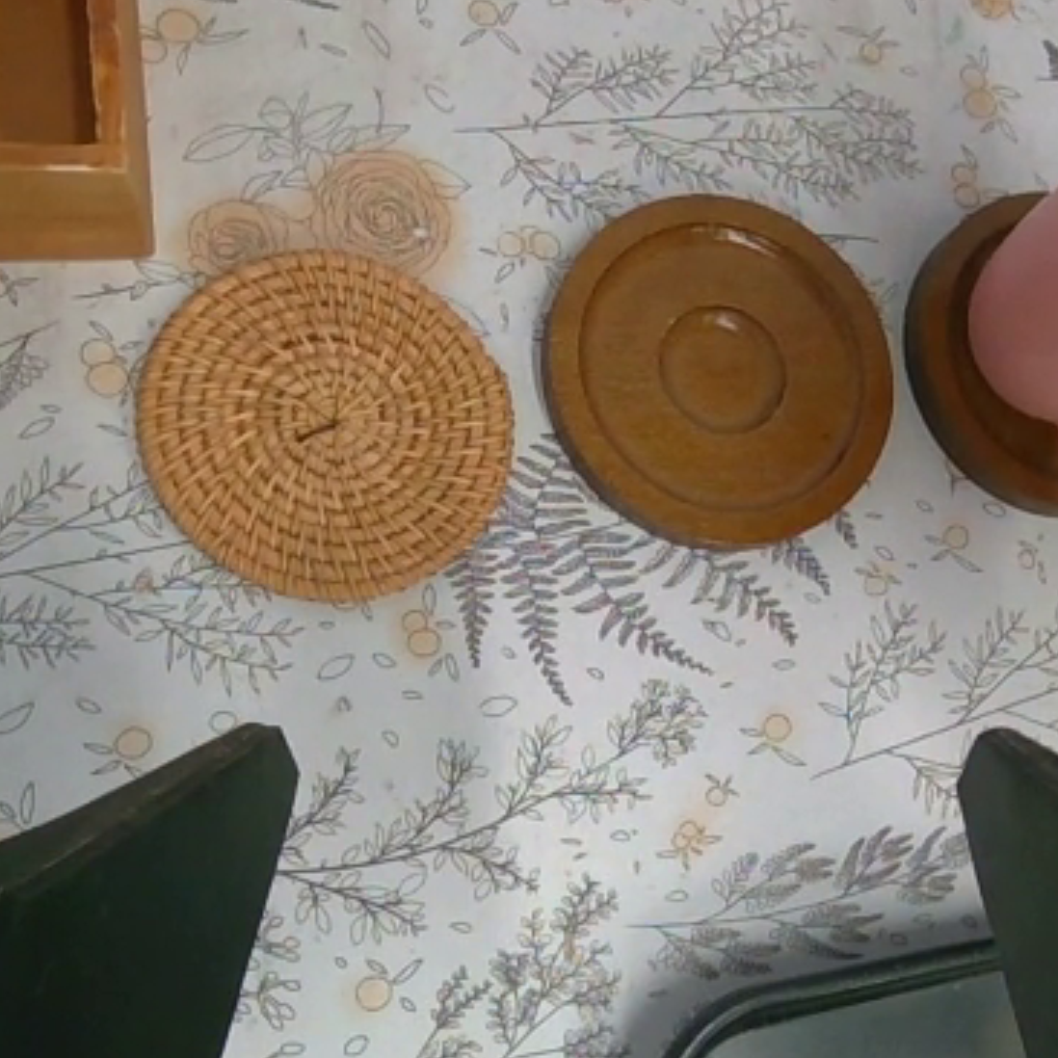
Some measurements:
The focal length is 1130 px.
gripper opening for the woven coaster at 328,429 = 0.098 meters.
